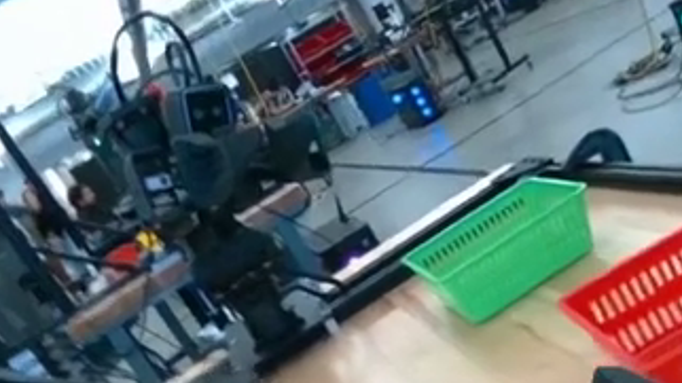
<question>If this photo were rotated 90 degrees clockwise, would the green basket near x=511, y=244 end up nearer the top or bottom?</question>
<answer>Bottom</answer>
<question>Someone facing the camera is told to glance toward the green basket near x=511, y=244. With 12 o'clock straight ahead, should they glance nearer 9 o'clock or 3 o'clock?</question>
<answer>9 o'clock</answer>
